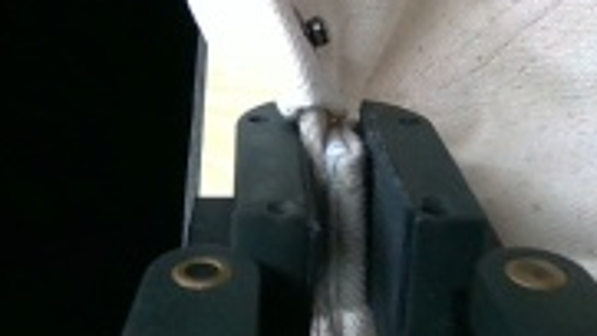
<question>How much distance separates the camera from point <24, 311>? (Unit: mm)</question>
<answer>It's roughly 1168 mm from the lens.</answer>
<question>At what distance from the camera does point <156, 1> appear? (Unit: mm)</question>
<answer>1164 mm.</answer>
<question>Next, the distance between point <156, 1> and point <87, 67>. (Unit: mm)</question>
<answer>Approximately 159 mm.</answer>
<question>How far does point <103, 120> lie from the point of view of this shot? (Unit: mm)</question>
<answer>I'd estimate 1165 mm.</answer>
<question>Could you estimate how far point <107, 196> is from the camera? (Unit: mm)</question>
<answer>I'd estimate 1198 mm.</answer>
<question>How far is point <24, 311> from point <103, 120>? (Unit: mm)</question>
<answer>337 mm</answer>
<question>If I'm looking through this camera, how far away is point <87, 67>? (Unit: mm)</question>
<answer>That's 1129 mm.</answer>
